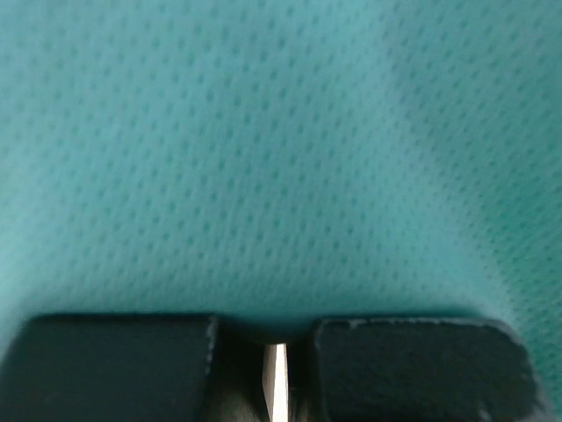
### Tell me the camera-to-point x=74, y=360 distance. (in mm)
It's roughly 31 mm from the lens.

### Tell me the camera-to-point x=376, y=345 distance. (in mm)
It's roughly 31 mm from the lens.

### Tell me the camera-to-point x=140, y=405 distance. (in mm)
It's roughly 29 mm from the lens.

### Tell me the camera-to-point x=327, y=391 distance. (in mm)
It's roughly 29 mm from the lens.

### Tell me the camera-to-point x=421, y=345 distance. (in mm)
It's roughly 32 mm from the lens.

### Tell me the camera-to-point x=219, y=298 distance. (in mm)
It's roughly 36 mm from the lens.

